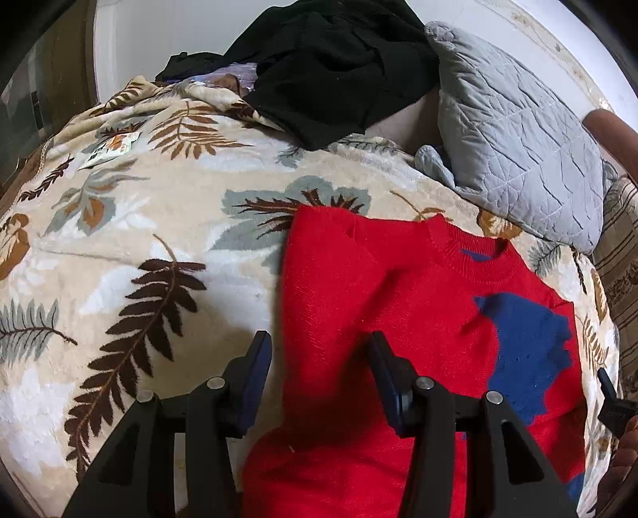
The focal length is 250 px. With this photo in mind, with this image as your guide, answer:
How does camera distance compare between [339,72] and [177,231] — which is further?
[339,72]

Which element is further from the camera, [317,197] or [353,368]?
[317,197]

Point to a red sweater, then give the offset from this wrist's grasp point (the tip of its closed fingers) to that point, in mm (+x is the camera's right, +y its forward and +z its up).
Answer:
[359,303], offset (26, 22, 16)

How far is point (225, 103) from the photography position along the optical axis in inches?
11.58

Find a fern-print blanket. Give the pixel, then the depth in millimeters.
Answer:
[168, 191], 209 millimeters

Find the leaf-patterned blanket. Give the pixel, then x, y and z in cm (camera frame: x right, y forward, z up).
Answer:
(132, 223), at (-17.4, 17.7, 4.7)

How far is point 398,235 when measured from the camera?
0.727ft

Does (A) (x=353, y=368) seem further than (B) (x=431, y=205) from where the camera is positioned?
No

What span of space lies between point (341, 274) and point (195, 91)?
407 millimetres

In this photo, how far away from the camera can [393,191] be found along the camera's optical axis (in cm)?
27.9

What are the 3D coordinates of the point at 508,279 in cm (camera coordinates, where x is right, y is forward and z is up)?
(22.7, 22.6, -0.7)

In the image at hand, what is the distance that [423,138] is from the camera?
1.209 ft

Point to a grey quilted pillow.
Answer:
(514, 144)

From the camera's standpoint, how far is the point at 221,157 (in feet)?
0.860

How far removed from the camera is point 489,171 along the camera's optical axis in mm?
255

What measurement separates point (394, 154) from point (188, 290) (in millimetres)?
349

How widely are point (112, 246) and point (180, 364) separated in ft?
0.426

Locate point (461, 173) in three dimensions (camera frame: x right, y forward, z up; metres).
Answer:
(0.207, 0.289, 0.145)

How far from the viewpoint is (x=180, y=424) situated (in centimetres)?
6.2

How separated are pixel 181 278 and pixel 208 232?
50 mm

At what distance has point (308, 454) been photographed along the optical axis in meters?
0.102
